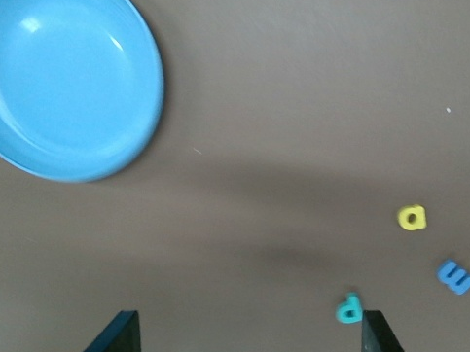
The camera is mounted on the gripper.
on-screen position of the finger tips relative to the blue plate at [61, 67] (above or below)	below
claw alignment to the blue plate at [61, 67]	left by 195 millimetres; up by 149 millimetres
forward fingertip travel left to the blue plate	208 millimetres
